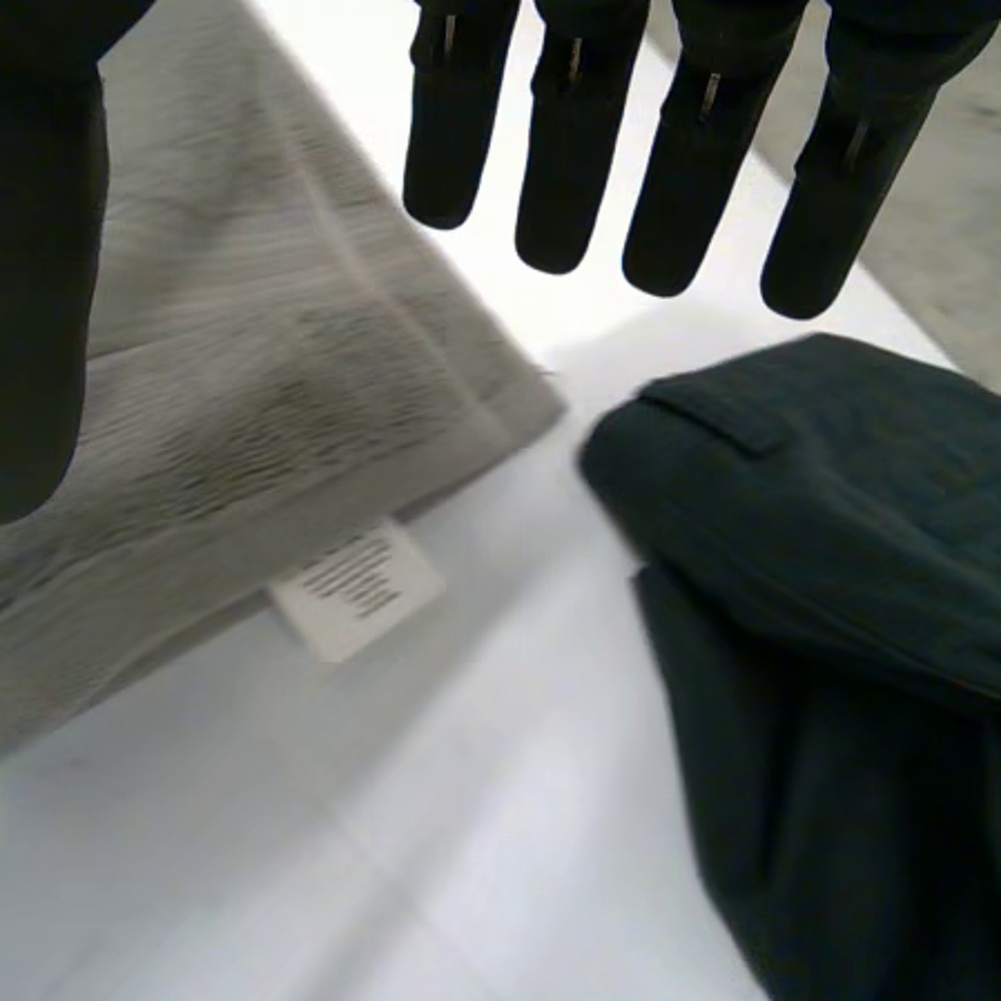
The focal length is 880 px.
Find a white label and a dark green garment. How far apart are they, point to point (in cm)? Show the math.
White label: pixel (360, 587), depth ≈ 23.8 cm
Dark green garment: pixel (870, 620), depth ≈ 22.0 cm
Gap across the image ≈ 13.0 cm
Depth gap = 23.8 - 22.0 = 1.8 cm
Distance = √(gap across the image² + depth gap²) = √(13.0² + 1.8²) = 13.1 cm
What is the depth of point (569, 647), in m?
0.26
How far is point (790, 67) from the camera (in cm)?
56.1
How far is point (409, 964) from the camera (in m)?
0.20
